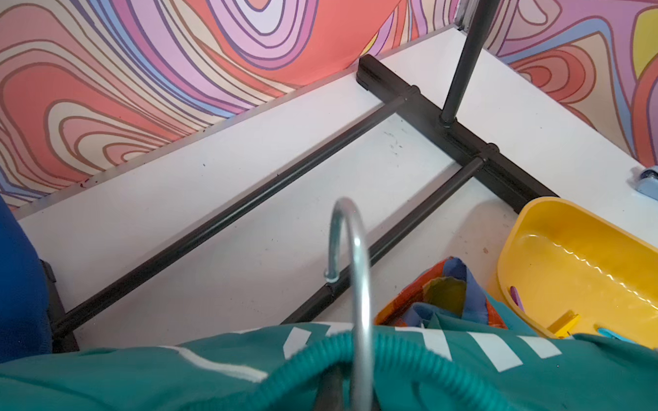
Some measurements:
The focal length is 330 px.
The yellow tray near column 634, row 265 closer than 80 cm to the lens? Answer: yes
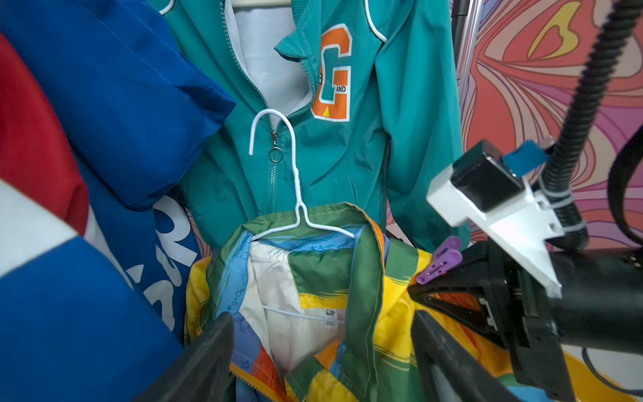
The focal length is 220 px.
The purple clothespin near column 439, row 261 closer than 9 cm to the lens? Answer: no
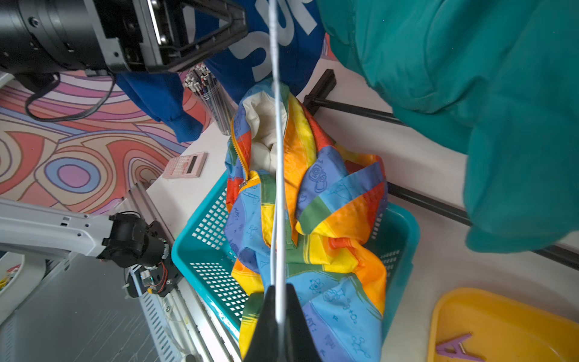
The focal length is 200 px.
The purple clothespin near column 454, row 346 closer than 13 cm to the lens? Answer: no
